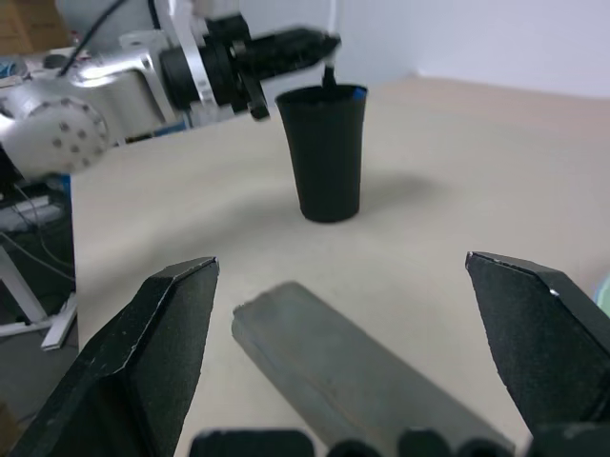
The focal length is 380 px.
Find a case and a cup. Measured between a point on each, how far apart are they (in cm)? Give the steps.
Case: at (353, 376), depth ≈ 17.7 cm
Cup: at (326, 153), depth ≈ 29.9 cm
Difference in the image plane ≈ 12.8 cm
Depth difference = 29.9 - 17.7 = 12.2 cm
Total distance = √(difference in the image plane² + depth difference²) = √(12.8² + 12.2²) = 17.7 cm
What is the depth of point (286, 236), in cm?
33.5
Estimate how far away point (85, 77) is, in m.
0.257
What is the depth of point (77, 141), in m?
0.254
